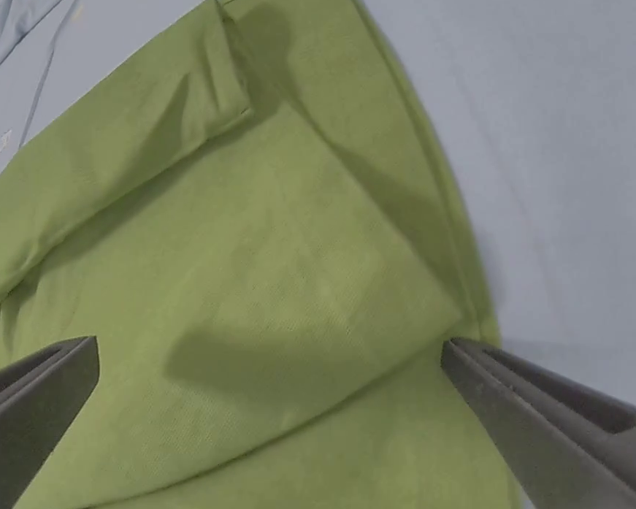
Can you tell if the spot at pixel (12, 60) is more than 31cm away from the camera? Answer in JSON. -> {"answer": true}
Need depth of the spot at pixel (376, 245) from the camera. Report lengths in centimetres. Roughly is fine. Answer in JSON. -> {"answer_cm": 10}
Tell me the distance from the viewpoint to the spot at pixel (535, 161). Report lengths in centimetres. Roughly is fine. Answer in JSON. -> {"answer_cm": 10}
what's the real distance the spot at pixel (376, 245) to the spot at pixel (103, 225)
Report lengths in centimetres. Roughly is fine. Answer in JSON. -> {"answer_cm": 14}
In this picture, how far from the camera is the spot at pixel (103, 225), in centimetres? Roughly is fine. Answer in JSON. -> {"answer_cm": 17}
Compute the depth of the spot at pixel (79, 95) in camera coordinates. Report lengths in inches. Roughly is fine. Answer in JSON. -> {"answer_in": 10}
